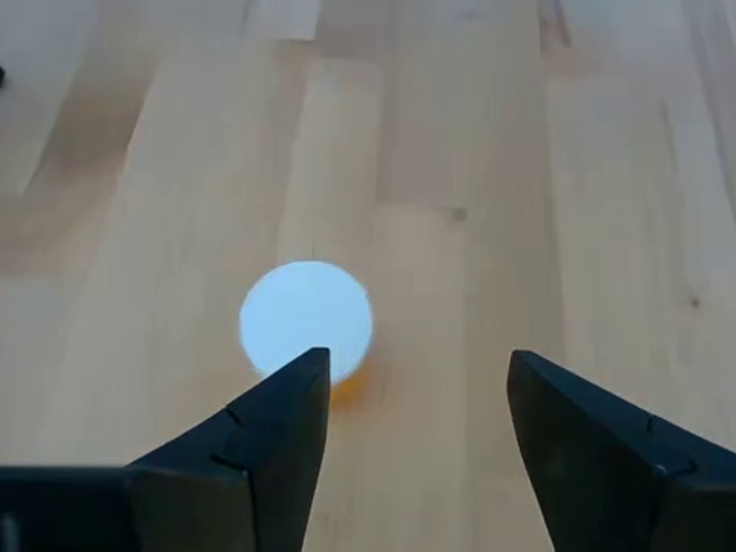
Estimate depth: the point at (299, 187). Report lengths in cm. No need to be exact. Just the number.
27
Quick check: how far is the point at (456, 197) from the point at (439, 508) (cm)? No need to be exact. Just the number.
15
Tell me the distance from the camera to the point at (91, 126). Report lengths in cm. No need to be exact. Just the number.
28
